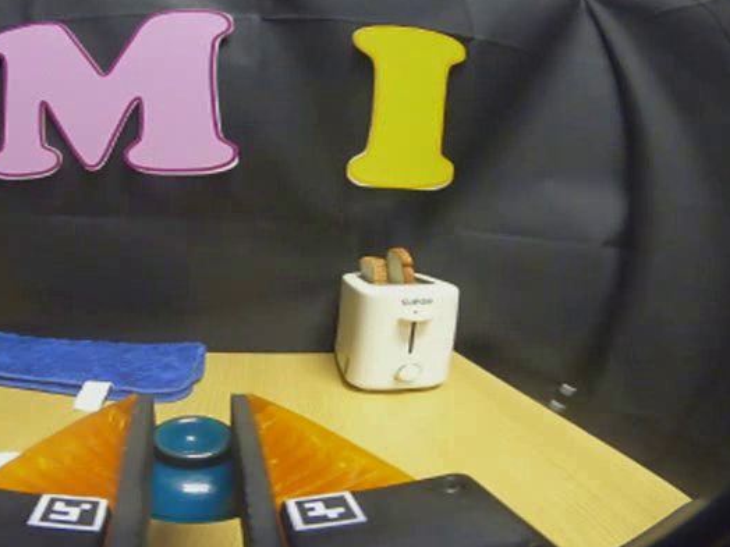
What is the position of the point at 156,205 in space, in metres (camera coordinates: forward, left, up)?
(0.498, 0.269, 0.103)

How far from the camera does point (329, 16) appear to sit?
47.3 centimetres

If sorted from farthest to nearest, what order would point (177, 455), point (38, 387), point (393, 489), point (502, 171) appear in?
1. point (502, 171)
2. point (38, 387)
3. point (177, 455)
4. point (393, 489)

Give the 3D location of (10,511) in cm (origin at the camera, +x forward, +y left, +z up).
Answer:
(4.4, 5.7, -5.4)

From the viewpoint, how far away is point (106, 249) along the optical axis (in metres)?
0.495

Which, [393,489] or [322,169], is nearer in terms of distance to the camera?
[393,489]

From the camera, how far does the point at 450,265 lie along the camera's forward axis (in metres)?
0.615

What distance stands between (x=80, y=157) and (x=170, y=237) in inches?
7.07

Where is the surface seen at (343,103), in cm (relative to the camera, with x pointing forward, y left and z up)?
(52.1, 1.2, 25.1)

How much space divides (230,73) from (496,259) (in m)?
0.480

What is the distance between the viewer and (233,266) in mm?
554

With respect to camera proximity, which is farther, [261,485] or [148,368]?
[148,368]

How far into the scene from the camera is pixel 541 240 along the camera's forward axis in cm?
63.1

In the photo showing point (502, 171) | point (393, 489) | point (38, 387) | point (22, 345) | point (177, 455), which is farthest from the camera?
point (502, 171)

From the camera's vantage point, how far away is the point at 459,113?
0.560 meters

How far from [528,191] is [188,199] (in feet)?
1.688

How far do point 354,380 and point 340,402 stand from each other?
3.7cm

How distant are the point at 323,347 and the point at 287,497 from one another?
0.555 m

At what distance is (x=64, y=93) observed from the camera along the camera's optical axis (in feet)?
1.330

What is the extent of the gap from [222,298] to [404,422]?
32.3 cm

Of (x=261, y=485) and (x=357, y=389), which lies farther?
(x=357, y=389)

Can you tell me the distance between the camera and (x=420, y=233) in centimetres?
60.4

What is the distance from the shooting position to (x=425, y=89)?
1.763 feet
